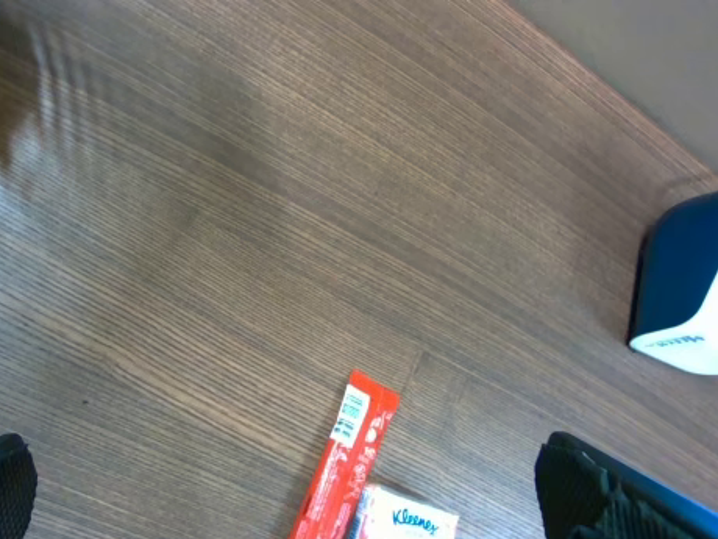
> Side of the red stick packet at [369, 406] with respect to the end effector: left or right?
right
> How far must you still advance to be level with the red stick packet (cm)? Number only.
16.6
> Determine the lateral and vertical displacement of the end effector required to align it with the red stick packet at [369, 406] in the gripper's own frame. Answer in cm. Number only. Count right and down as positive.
[4.7, 12.6]
